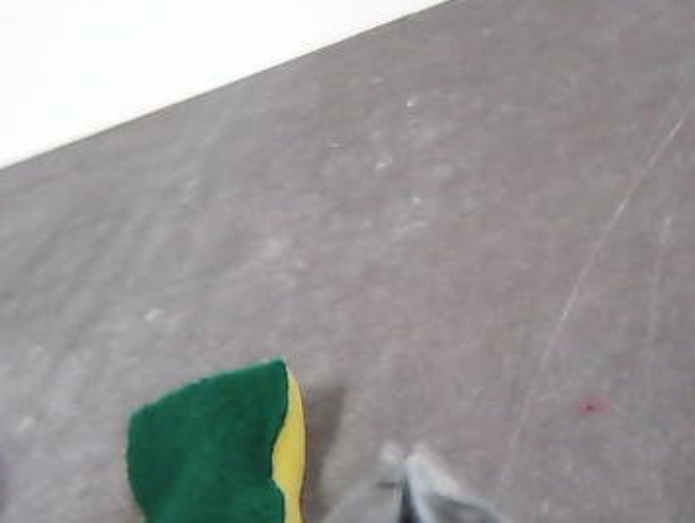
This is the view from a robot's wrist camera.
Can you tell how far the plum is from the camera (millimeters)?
I'd need a view that shows the plum, and this one doesn't.

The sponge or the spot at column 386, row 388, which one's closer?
The sponge is closer to the camera.

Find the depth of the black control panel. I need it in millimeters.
I can't answer that: there isn't a black control panel in the photo.

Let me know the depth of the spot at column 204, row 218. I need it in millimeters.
The spot at column 204, row 218 sits about 577 millimetres away.

